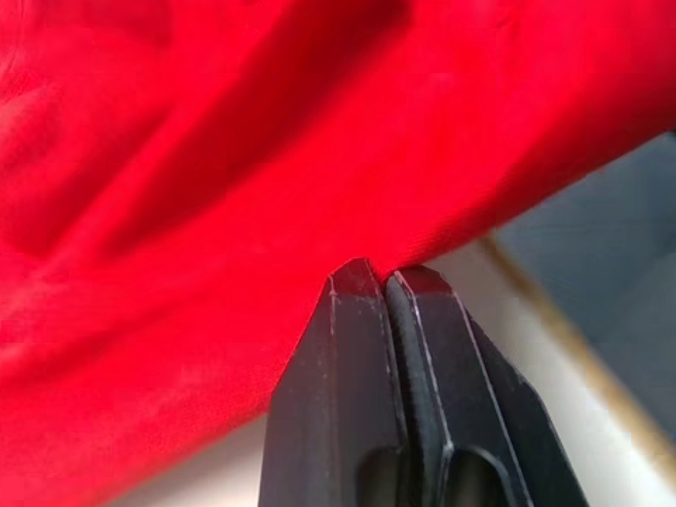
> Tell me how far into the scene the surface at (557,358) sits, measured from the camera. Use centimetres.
12.1 cm
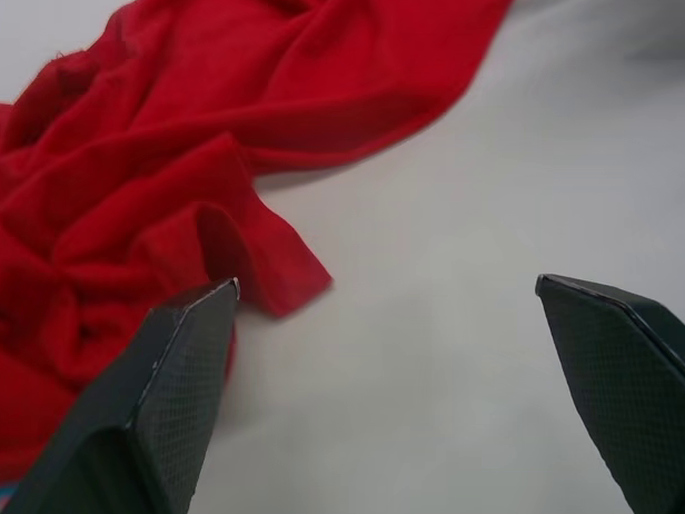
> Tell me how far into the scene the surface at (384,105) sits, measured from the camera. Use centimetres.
21.2 cm
